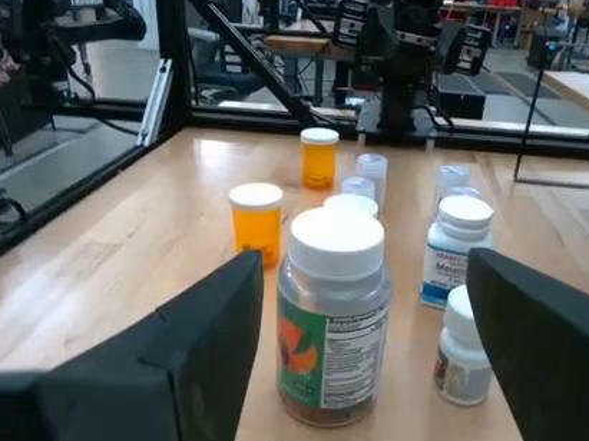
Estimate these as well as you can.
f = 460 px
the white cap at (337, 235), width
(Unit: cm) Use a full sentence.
The white cap at (337, 235) is roughly 4.8 cm across.
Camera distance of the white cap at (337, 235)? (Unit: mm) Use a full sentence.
Relative to the camera, the white cap at (337, 235) sits at a depth of 238 mm.
